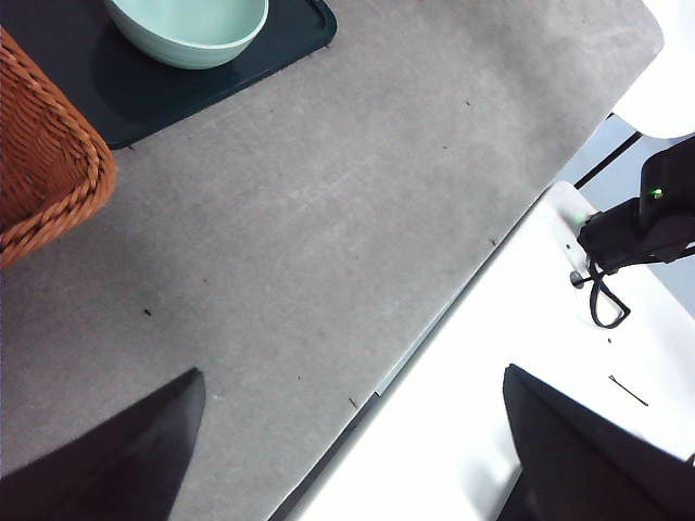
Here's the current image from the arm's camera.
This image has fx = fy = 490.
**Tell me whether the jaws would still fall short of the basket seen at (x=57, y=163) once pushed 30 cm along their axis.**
No.

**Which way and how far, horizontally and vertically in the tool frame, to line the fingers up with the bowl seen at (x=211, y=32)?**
Left 4.7 in, then up 4.1 in.

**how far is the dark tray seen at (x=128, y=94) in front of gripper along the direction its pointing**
Roughly 11.1 in.

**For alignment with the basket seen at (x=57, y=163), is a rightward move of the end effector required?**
No.

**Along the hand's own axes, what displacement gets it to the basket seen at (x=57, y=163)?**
Left 7.0 in, then up 0.9 in, then forward 7.6 in.

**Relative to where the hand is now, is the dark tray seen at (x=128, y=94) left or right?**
Left.

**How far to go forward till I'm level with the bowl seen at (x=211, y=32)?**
Roughly 13.5 in.

